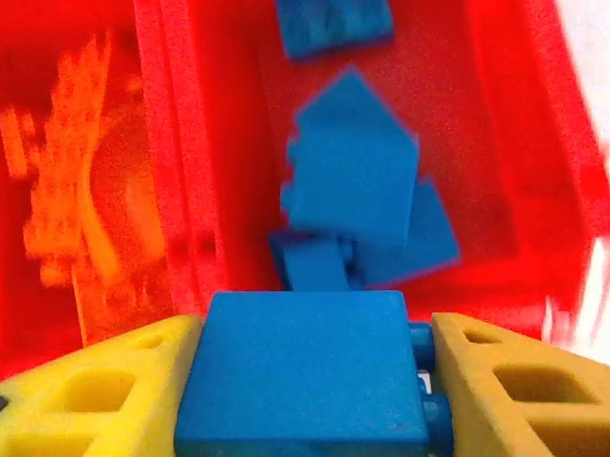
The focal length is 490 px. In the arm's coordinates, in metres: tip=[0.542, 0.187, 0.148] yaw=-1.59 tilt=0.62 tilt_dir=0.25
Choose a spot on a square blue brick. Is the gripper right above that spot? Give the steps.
Square blue brick: at (294, 351)
Spot straight below the gripper: (314, 344)
Error right in the image ≈ 0.000 m
Error up in the image ≈ 0.002 m
Image right, in the arm's axes = (cos(yaw), sin(yaw)) = (cos(-1.59), sin(-1.59)) = (-0.019, -1.000)
Image up, in the arm's axes = (-sin(yaw), cos(yaw)) = (1.000, -0.019)
Move = error right × image right + error up × image up = 0.000 × (-0.019, -1.000) + 0.002 × (1.000, -0.019) = (0.002, 0.000) m
New position = tip + move = (0.542, 0.187) + (0.002, 0.000) = (0.544, 0.187) m
Distance to move = √(0.002² + 0.000²) = 0.002 m
Lined up (within 0.02 m)? 0.002 < 0.02, so yes
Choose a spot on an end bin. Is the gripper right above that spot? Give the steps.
End bin: at (555, 108)
Spot straight below the gripper: (314, 344)
Error right in the image ≈ 0.060 m
Error up in the image ≈ 0.053 m
Image right, in the arm's axes = (cos(yaw), sin(yaw)) = (cos(-1.59), sin(-1.59)) = (-0.019, -1.000)
Image up, in the arm's axes = (-sin(yaw), cos(yaw)) = (1.000, -0.019)
Move = error right × image right + error up × image up = 0.060 × (-0.019, -1.000) + 0.053 × (1.000, -0.019) = (0.052, -0.061) m
New position = tip + move = (0.542, 0.187) + (0.052, -0.061) = (0.594, 0.126) m
Distance to move = √(0.052² + (-0.061)²) = 0.080 m
Lined up (within 0.02 m)? 0.080 ≥ 0.02, so no
